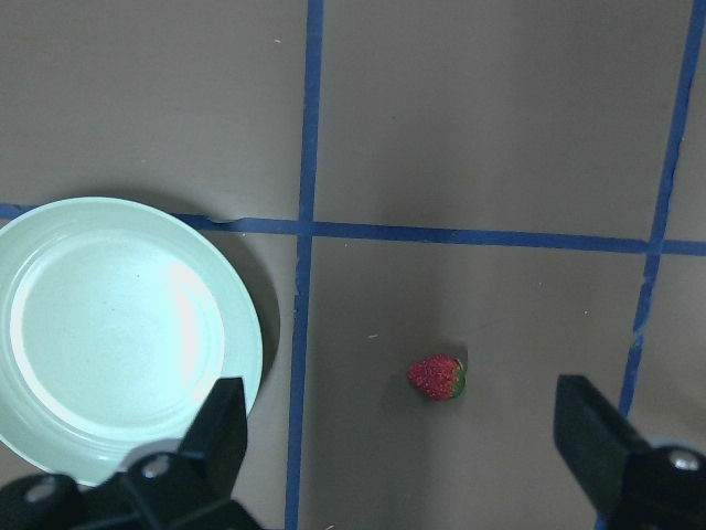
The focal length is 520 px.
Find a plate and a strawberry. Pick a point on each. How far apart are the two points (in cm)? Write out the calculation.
Plate: pixel (126, 314), depth ~ 34.2 cm
Strawberry: pixel (437, 375), depth ~ 35.6 cm
Difference across the image ~ 21.3 cm
Depth difference = 35.6 - 34.2 = 1.4 cm
Distance = sqrt(difference across the image**2 + depth difference**2) = sqrt(21.3**2 + 1.4**2) = 21.3 cm
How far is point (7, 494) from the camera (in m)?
0.092
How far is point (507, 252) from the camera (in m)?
0.348
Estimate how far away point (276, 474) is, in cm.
38.2
